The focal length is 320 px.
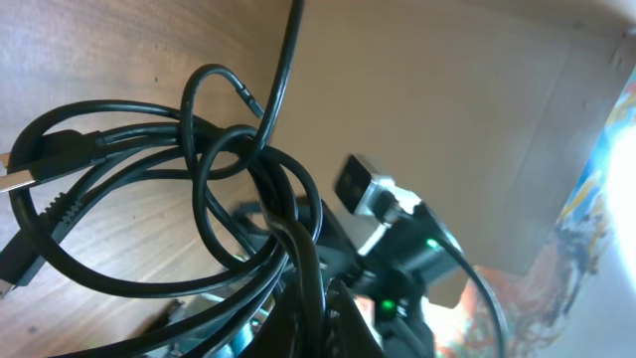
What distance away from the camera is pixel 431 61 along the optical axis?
783mm

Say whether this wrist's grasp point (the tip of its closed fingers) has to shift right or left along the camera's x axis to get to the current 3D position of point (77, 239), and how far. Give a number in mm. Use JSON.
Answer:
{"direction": "left", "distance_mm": 246}

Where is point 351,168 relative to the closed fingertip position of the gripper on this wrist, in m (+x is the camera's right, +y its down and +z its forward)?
(0.029, -0.043, 0.180)

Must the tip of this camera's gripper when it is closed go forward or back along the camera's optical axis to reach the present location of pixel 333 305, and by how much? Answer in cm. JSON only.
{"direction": "back", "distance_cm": 2.1}

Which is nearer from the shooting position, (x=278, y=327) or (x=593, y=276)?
(x=278, y=327)

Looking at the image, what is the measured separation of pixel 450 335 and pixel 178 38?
110.94 inches

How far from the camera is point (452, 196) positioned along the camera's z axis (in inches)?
33.80

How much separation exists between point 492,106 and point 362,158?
66.1 centimetres

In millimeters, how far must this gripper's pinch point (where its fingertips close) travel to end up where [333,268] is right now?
168

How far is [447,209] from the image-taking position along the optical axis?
0.870 meters

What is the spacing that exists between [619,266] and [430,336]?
2594mm

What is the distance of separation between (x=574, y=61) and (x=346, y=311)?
0.924 metres

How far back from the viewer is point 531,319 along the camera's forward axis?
2316 mm

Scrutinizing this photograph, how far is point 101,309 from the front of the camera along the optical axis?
1.317 ft

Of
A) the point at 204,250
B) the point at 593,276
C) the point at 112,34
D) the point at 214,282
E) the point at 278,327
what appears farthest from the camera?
the point at 593,276

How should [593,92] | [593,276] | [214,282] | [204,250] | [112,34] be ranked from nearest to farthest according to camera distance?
1. [214,282]
2. [112,34]
3. [204,250]
4. [593,92]
5. [593,276]

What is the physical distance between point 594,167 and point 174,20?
8.255 feet

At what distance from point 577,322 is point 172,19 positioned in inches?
117.36

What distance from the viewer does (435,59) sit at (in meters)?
0.780

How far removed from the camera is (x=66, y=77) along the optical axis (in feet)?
0.857

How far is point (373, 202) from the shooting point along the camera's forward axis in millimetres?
264

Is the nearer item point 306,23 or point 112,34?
point 112,34

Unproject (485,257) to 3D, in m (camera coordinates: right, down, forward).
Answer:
(0.466, 0.216, 0.896)

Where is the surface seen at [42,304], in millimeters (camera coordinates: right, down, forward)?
(-268, 121, 308)

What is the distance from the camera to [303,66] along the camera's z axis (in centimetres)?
84.0

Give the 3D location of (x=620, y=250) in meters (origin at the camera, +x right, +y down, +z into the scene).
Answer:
(1.963, 0.456, 2.075)

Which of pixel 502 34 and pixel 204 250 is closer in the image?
pixel 204 250
